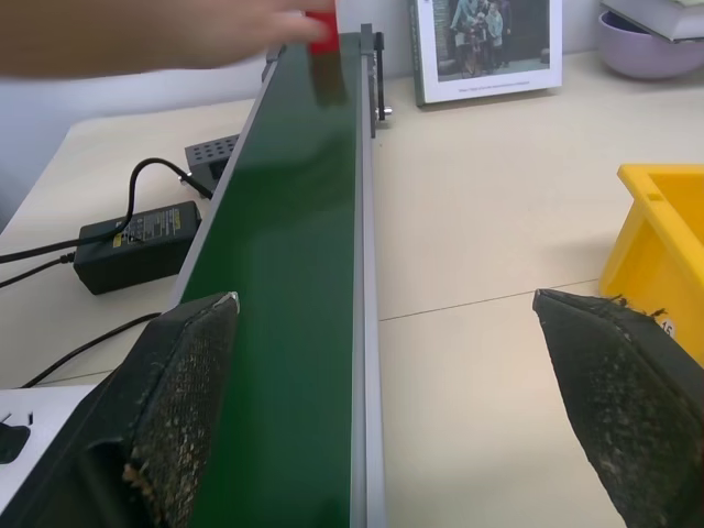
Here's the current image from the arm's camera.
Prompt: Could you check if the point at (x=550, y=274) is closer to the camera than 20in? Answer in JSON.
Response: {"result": true}

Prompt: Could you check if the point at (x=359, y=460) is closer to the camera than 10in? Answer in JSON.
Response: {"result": true}

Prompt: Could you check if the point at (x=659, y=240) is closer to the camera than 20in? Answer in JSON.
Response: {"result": true}

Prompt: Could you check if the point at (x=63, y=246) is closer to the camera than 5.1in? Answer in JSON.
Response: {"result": false}

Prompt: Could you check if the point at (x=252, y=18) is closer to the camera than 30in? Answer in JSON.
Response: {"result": true}

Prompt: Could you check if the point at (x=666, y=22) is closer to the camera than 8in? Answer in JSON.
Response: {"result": false}

